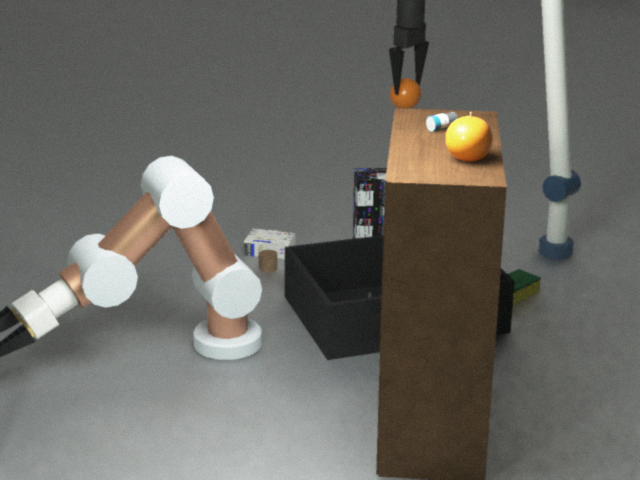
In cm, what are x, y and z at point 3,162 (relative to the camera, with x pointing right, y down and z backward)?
(-89.9, -22.0, -346.2)

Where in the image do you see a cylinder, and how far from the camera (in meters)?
(268, 260), 2.781 meters

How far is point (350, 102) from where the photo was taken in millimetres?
4030

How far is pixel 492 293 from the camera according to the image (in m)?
1.89

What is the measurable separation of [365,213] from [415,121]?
73.9cm

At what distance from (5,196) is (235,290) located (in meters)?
1.11

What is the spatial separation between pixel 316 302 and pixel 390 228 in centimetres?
60.2

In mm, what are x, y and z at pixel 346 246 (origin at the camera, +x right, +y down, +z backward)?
(58, 14, -2661)

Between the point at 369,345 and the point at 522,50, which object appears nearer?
the point at 369,345

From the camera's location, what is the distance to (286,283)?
8.682 ft

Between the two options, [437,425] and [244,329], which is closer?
[437,425]

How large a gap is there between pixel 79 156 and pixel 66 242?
63.0 centimetres

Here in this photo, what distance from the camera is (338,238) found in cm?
297.7

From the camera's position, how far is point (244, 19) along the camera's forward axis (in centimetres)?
512.2

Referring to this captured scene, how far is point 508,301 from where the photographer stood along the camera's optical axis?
8.182 ft

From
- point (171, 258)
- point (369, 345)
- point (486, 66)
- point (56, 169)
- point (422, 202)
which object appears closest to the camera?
point (422, 202)

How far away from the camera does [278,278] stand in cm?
276.2

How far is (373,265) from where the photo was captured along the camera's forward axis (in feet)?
8.86
